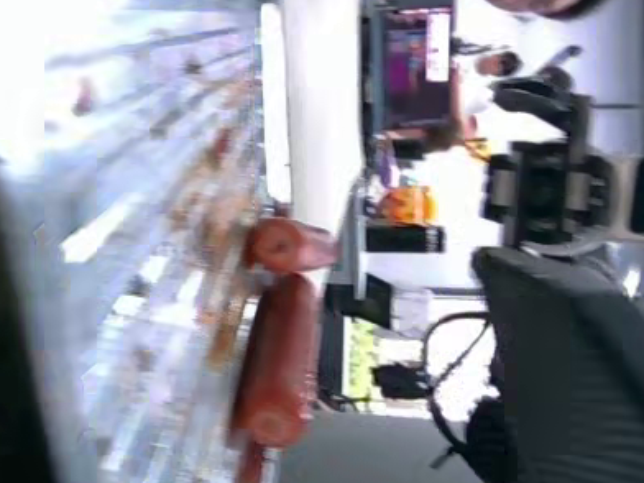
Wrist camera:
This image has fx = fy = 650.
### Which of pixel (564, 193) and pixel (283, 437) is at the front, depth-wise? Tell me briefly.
Pixel (283, 437), I think.

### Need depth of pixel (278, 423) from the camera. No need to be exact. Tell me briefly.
Estimated at 16 cm.

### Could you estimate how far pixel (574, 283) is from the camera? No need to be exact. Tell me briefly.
It's roughly 8 cm from the lens.

